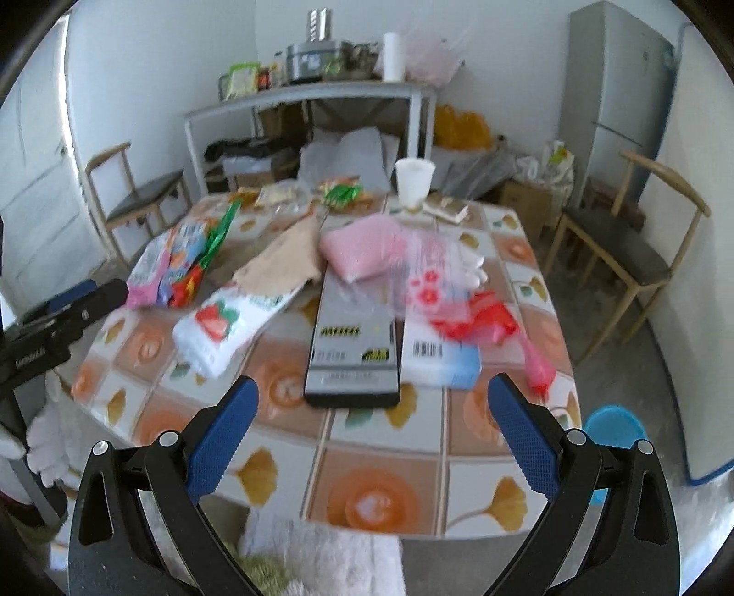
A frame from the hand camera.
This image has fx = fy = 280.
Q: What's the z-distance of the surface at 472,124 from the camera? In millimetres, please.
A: Close to 1411 millimetres.
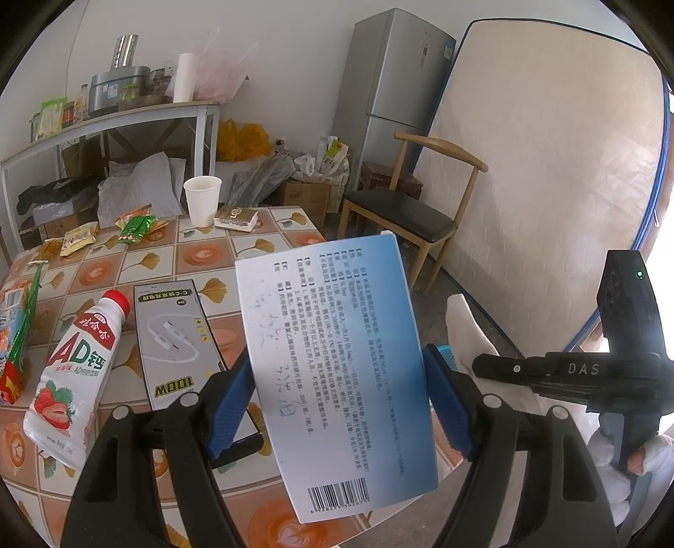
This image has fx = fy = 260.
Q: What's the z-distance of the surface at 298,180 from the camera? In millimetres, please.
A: Close to 1392 millimetres.
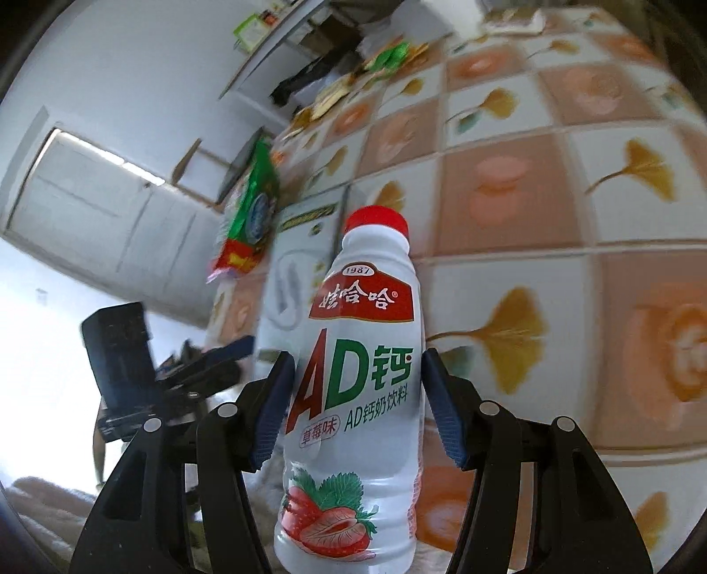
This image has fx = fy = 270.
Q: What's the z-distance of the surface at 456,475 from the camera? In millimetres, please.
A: Close to 103 millimetres.
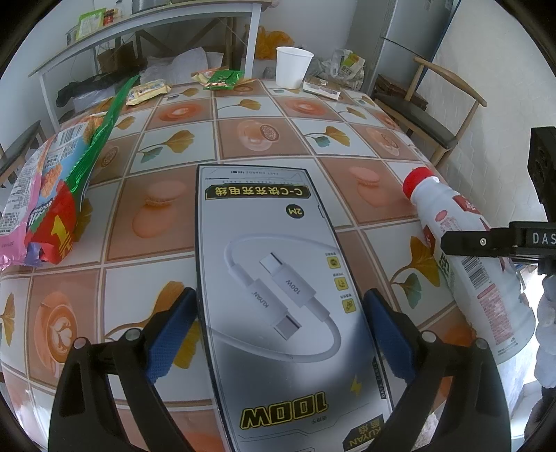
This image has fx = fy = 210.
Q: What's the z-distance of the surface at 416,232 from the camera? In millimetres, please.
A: Close to 174 millimetres.
